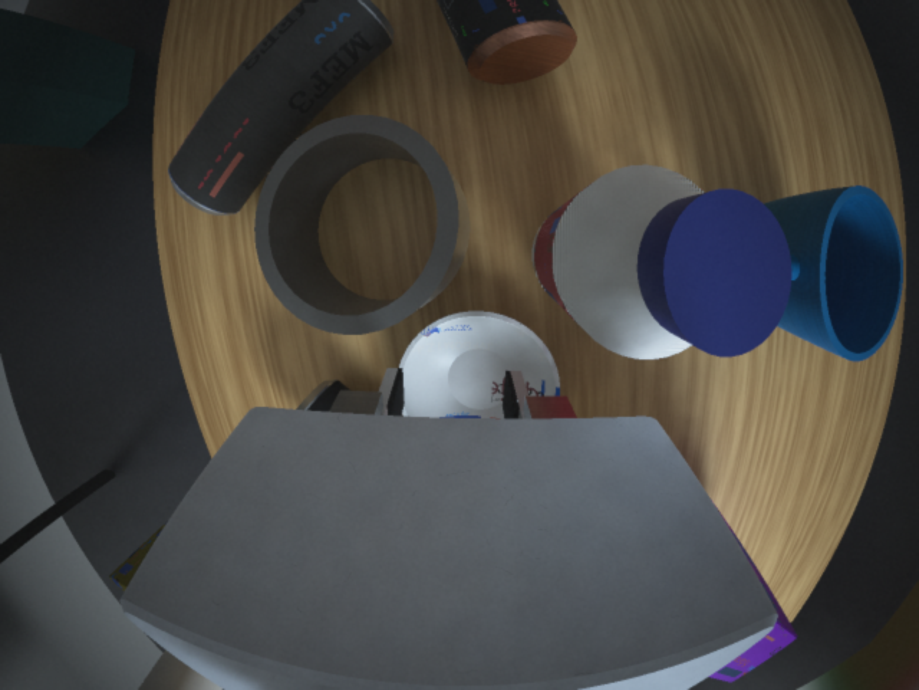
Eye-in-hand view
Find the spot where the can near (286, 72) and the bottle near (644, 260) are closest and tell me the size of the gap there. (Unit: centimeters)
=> 11.9
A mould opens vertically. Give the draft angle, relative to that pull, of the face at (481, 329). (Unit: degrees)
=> 53
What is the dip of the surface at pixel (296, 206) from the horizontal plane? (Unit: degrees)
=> 90
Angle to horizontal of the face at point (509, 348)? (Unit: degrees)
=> 31
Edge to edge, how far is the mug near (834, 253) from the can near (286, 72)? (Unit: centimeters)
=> 17.7
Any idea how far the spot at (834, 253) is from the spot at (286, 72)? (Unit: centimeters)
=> 28.5
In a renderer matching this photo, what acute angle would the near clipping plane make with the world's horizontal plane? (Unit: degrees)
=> 16
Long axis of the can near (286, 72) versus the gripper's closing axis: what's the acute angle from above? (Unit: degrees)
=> 44
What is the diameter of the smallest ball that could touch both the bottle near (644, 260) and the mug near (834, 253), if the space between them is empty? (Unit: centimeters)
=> 1.8
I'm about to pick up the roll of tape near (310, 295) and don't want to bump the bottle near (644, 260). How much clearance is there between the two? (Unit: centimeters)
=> 3.2
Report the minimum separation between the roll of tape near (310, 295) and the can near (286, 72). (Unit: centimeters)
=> 2.0
